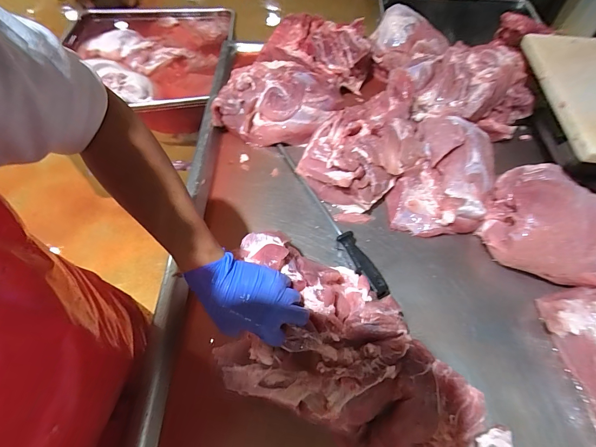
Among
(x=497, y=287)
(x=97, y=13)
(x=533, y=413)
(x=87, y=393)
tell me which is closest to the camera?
(x=87, y=393)

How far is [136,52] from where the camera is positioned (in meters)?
1.174

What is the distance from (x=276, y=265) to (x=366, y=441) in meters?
0.245

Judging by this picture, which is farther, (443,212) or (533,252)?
(443,212)

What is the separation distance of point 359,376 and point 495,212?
0.394m

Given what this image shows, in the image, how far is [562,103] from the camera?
0.582m

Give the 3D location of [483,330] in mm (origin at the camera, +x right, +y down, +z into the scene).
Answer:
(290, 167, 495)

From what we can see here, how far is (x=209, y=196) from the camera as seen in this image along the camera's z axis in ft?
2.056

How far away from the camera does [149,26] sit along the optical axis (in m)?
1.360

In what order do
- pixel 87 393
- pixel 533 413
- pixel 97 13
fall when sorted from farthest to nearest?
1. pixel 97 13
2. pixel 533 413
3. pixel 87 393

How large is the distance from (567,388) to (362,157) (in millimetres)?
460

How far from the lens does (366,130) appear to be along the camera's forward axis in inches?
24.50

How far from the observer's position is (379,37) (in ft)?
2.583

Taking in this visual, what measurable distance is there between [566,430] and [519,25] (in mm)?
834

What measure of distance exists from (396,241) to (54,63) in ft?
1.711

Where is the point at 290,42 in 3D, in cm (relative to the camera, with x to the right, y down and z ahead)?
(-1.7, -43.3, 75.7)

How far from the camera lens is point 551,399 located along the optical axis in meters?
0.442

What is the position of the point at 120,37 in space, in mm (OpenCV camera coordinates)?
(-666, -699, 1188)

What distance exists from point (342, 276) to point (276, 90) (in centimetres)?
42.1

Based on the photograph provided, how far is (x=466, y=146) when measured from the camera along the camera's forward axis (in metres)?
0.567

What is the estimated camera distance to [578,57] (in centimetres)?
65.2

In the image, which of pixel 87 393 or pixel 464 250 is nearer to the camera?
pixel 87 393

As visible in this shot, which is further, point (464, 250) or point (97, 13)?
point (97, 13)
